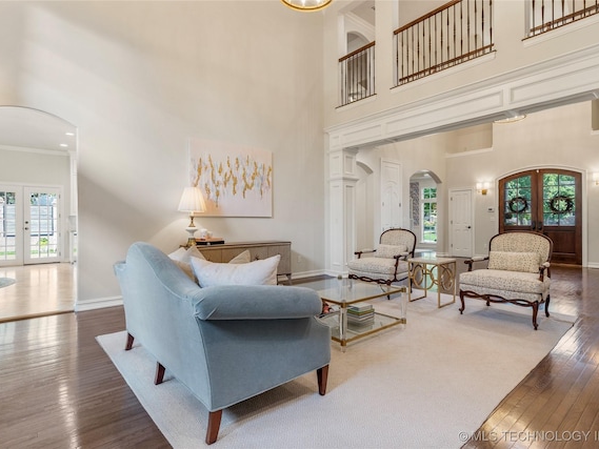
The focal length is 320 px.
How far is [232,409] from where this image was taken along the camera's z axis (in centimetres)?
190

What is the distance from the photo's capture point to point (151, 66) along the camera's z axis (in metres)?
4.57

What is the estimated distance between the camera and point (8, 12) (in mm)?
3704

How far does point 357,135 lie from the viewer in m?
5.88

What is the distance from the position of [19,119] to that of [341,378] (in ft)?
23.2

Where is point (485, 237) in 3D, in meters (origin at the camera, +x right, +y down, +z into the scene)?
(5.27, 0.35, 8.86)

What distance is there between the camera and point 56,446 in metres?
1.64

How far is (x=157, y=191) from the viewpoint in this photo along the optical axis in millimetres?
4627

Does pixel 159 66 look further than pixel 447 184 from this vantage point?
No

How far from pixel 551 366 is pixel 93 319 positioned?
4.41 meters

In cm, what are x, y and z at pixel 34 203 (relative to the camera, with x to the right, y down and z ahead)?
(-662, -53, 839)

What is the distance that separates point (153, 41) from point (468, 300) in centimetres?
566

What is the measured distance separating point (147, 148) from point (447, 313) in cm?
444

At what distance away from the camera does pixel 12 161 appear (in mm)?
8131

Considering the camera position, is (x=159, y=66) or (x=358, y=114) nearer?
(x=159, y=66)

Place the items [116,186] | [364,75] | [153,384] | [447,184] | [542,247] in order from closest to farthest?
[153,384], [542,247], [116,186], [364,75], [447,184]

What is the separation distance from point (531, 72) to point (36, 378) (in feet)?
18.5

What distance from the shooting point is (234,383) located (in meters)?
1.62

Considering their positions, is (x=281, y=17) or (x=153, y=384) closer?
(x=153, y=384)

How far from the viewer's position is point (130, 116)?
440cm

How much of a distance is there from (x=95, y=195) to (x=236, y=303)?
3.62 meters

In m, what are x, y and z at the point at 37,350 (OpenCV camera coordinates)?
(-2.20, 1.06, 2.83)

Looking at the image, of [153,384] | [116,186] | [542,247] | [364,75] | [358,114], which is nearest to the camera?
[153,384]
